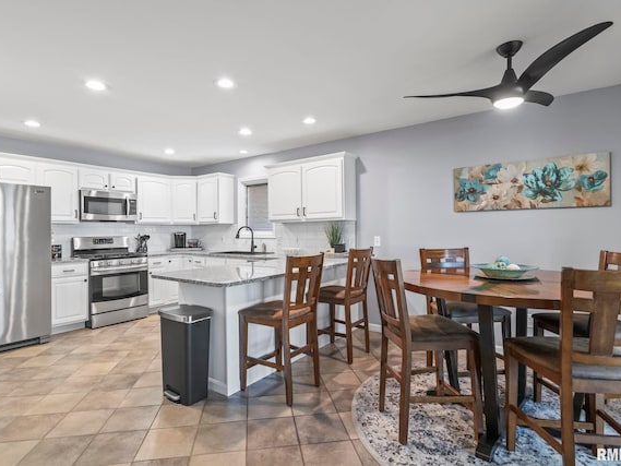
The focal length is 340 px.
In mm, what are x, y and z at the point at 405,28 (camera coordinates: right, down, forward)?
(585, -1261, 2146)

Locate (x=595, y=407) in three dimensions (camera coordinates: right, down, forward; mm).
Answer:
(1460, 897, 1813)

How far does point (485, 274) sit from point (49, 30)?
313cm

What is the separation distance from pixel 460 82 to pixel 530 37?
0.66 metres

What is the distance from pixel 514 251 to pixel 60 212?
211 inches

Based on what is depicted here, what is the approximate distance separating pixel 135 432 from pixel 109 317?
284 cm

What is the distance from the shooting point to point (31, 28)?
204cm

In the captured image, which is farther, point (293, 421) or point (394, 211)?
point (394, 211)

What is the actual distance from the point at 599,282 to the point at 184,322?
2.24 m

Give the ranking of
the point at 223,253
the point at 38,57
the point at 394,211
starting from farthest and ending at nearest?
the point at 223,253 → the point at 394,211 → the point at 38,57

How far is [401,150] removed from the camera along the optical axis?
4.14m

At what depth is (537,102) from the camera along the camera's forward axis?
230 centimetres

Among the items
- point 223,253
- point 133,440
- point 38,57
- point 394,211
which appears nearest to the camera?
point 133,440

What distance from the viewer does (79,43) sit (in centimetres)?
220

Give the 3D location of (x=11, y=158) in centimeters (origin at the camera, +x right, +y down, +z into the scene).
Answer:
(-354, -88, 397)

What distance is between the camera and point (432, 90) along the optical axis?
120 inches

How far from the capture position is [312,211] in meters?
4.41

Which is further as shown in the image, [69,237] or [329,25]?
[69,237]

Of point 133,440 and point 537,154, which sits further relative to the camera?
point 537,154

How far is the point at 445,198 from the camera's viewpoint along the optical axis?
12.6 feet

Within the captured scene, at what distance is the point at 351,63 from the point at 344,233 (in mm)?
2306

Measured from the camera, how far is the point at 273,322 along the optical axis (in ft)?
7.90

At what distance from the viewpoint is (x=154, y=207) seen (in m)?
5.42
